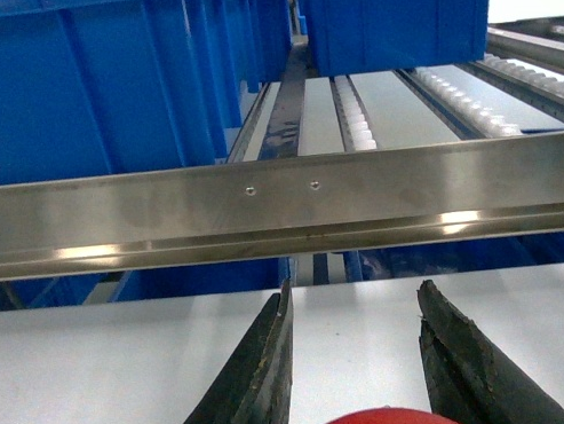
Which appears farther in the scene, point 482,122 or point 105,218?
point 482,122

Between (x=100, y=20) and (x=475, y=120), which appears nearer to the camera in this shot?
(x=100, y=20)

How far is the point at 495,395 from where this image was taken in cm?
6.6

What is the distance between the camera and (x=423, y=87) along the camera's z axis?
750mm

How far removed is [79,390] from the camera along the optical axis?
1.496 ft

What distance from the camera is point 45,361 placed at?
0.492 m

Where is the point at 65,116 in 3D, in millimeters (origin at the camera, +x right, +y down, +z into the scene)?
(-182, -81, 402)

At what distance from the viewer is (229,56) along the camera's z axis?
1.592 feet

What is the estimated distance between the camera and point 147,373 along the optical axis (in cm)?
45.9

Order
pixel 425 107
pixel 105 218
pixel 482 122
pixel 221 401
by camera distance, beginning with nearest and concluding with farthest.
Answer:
pixel 221 401, pixel 105 218, pixel 482 122, pixel 425 107

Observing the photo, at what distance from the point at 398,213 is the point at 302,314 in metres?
0.154

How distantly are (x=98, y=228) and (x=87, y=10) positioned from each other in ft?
0.607

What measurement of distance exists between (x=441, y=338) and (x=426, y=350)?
0.019 meters

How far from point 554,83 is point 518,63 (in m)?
0.246

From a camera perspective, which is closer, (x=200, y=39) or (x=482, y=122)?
(x=200, y=39)

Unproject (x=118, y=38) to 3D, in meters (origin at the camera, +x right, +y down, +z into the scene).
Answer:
(-0.127, -0.136, 0.369)

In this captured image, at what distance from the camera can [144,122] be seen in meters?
0.402

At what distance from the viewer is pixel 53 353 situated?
1.639 ft

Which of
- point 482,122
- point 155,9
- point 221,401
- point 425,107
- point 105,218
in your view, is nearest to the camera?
point 221,401

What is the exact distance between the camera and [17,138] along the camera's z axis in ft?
1.359

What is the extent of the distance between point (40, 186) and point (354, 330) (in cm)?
31.7

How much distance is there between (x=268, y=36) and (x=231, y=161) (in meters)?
0.468

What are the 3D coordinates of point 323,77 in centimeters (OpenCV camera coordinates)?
(7.9, -25.6, 87.3)
